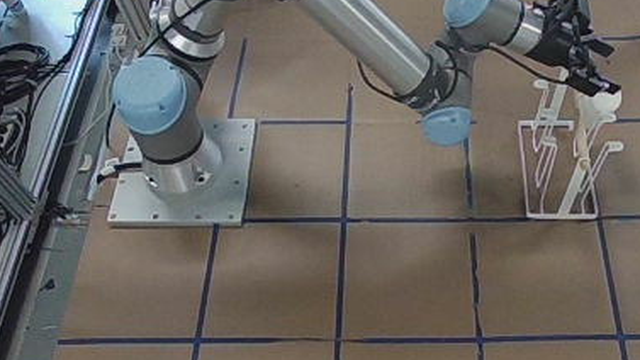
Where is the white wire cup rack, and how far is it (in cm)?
(557, 182), 121.2 cm
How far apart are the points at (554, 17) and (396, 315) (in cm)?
54.9
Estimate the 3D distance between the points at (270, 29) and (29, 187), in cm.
110.4
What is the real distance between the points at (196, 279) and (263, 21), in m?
0.671
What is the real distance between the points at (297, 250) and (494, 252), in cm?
36.1
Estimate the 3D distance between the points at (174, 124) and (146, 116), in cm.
4.8
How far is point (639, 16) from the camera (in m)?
1.445
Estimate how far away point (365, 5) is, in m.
0.851
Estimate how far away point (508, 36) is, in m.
0.993
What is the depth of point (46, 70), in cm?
228.4
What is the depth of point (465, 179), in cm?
122.5
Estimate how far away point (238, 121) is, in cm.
128.9
